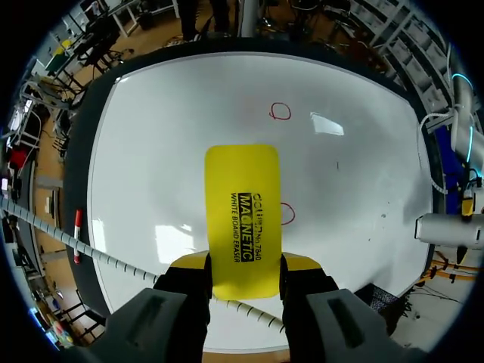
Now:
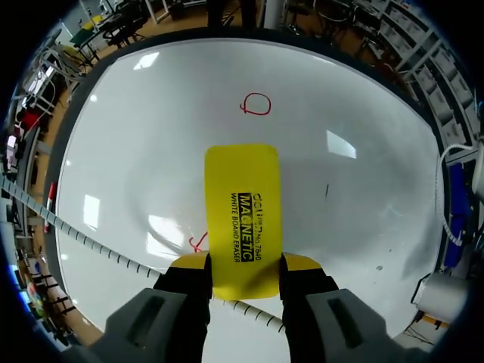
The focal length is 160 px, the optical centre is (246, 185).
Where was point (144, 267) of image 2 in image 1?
hidden
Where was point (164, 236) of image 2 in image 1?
hidden
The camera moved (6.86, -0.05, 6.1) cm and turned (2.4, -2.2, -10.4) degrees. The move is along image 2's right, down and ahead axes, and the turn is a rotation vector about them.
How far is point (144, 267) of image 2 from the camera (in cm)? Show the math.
In image 1: hidden, so can't triangulate
Depth by eye: about 13.3 cm
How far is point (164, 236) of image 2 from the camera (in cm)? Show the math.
In image 1: hidden, so can't triangulate
Depth by eye: about 14.0 cm
